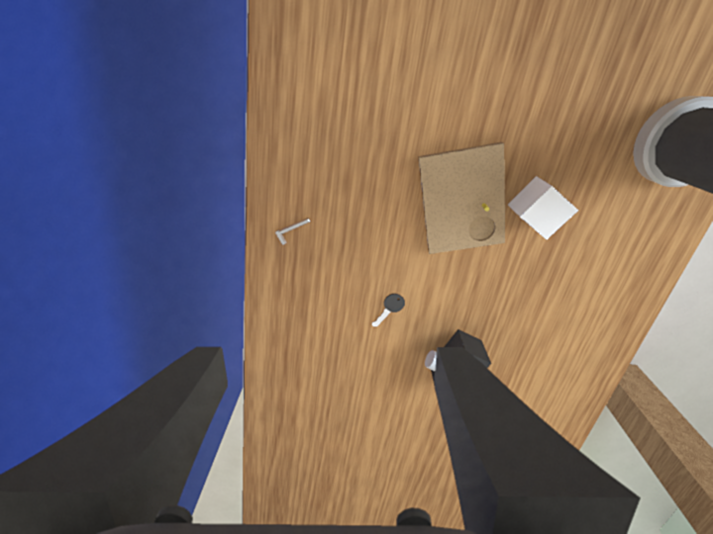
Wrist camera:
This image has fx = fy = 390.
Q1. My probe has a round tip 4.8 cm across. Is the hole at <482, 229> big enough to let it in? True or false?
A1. False

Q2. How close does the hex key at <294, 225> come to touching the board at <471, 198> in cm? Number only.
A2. 13.4

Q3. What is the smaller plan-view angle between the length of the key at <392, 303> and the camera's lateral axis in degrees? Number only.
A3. 63

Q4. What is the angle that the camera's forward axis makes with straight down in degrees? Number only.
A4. 27

